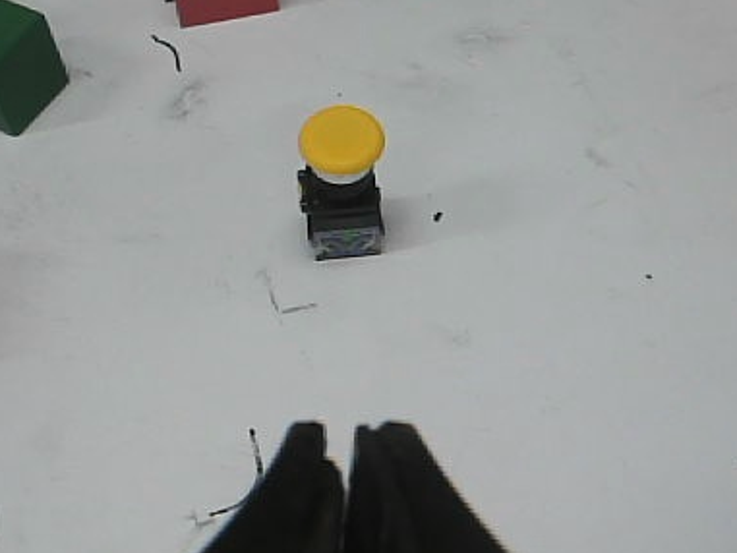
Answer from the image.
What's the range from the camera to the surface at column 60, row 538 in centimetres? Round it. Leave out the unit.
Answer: 39
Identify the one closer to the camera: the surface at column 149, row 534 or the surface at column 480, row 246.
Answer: surface at column 149, row 534
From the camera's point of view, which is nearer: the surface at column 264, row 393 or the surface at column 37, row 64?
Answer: surface at column 264, row 393
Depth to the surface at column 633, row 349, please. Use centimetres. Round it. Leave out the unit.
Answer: 44
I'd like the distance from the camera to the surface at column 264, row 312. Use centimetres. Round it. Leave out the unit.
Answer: 45
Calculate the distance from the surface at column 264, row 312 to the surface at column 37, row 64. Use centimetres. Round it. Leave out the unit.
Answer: 19
